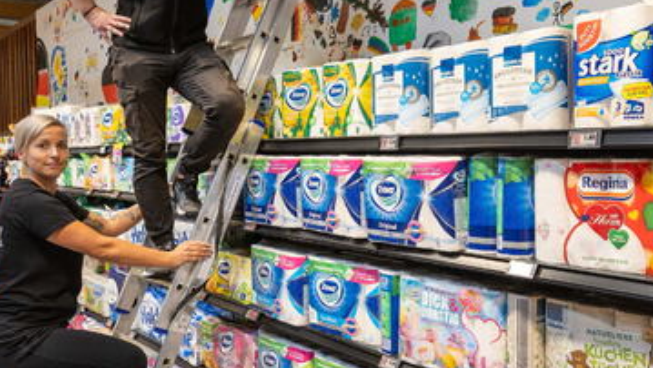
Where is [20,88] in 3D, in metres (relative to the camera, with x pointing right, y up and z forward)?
(-4.57, 1.45, 10.45)

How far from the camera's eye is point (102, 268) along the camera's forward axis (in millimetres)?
4549

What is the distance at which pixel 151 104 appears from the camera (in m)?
2.89

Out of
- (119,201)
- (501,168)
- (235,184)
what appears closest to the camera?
(501,168)

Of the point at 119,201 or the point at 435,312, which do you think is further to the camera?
the point at 119,201

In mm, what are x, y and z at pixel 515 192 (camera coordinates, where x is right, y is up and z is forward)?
(543, -23, 1773)

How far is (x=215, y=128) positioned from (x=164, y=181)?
1.35 ft

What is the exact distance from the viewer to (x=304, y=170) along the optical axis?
8.38 ft

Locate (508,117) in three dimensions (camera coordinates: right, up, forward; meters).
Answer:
(0.51, 0.19, 1.75)

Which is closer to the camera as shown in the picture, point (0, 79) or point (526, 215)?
point (526, 215)

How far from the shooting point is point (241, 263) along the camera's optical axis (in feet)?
9.82

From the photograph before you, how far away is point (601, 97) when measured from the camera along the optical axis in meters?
1.51

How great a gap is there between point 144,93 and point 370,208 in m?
1.22

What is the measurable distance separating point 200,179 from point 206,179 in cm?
5

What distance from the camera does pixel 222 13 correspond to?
4296 millimetres

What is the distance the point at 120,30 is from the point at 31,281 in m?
1.07

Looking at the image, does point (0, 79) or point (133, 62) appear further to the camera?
point (0, 79)

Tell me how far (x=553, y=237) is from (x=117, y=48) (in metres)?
2.12

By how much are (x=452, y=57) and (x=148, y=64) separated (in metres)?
1.44

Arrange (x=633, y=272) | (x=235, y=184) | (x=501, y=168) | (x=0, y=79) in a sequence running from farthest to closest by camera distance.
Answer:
(x=0, y=79) → (x=235, y=184) → (x=501, y=168) → (x=633, y=272)

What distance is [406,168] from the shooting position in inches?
82.1

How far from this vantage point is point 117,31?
2821mm

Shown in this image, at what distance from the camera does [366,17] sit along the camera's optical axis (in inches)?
124
